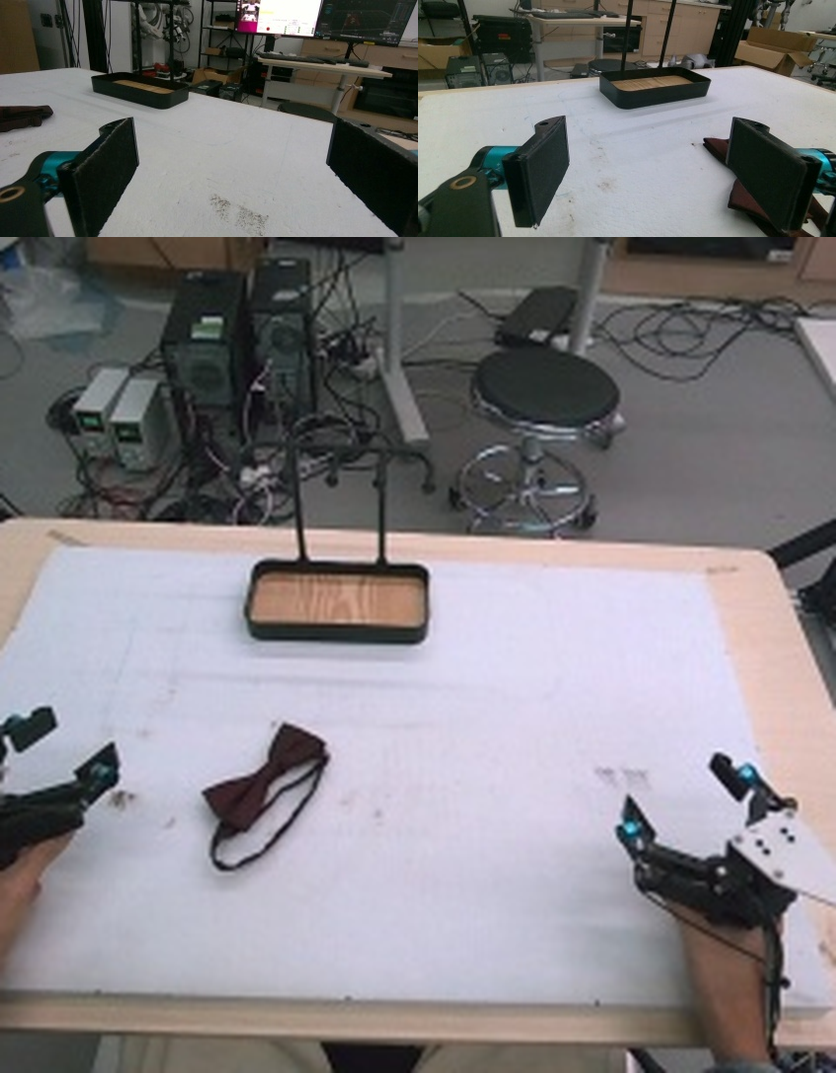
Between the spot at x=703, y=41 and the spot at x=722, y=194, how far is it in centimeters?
371.5 cm.
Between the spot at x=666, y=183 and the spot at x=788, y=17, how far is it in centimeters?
426.8 cm.
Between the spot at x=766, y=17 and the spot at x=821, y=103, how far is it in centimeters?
346.7 cm.
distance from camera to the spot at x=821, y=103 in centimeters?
44.0 cm.
